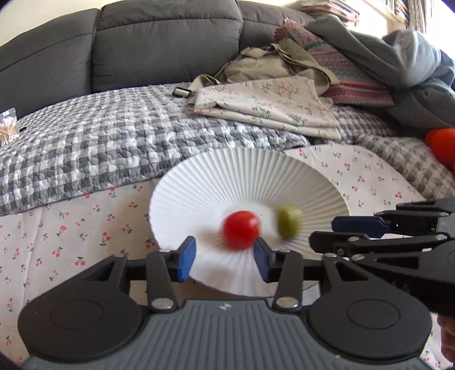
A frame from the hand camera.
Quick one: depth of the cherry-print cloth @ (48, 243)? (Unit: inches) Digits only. 7.7
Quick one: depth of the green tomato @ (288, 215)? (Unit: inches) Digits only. 8.3
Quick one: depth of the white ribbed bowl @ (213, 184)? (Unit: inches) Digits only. 10.5
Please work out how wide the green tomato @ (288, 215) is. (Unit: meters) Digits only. 0.024
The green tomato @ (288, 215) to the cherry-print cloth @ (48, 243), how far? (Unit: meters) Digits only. 0.297
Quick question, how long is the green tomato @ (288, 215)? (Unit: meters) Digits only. 0.035
